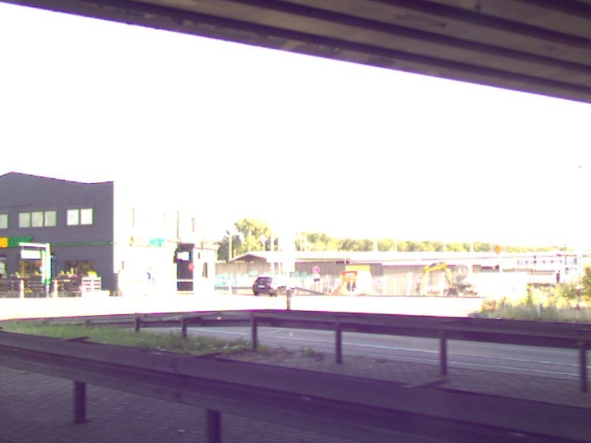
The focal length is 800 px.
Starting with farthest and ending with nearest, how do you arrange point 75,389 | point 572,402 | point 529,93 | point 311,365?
point 529,93
point 311,365
point 75,389
point 572,402

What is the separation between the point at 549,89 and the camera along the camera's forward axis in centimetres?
1559

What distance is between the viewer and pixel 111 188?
170 feet

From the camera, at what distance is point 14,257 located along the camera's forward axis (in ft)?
182

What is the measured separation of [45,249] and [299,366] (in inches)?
1625

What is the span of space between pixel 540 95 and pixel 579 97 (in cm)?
83

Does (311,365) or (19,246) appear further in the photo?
(19,246)

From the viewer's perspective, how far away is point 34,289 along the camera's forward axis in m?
50.3

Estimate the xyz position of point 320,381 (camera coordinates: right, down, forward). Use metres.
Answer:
(0.30, 1.89, 9.60)

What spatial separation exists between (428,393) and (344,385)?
1131 millimetres

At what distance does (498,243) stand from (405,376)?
861 inches

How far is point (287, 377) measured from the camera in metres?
10.1

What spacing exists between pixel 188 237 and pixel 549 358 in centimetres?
4650

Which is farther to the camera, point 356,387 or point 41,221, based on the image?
point 41,221

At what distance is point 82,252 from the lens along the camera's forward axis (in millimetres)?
52845

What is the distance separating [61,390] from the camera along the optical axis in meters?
8.93

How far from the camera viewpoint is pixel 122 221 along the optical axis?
5244cm

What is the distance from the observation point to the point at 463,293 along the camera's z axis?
73.4 metres

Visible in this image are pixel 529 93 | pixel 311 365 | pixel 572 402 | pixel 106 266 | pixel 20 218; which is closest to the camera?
pixel 572 402

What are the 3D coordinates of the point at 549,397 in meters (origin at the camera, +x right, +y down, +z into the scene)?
(2.73, 1.84, 8.51)

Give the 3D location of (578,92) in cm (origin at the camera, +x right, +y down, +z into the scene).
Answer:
(552, -244, 1576)

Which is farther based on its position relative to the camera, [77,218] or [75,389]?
[77,218]

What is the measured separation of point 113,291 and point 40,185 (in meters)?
9.47
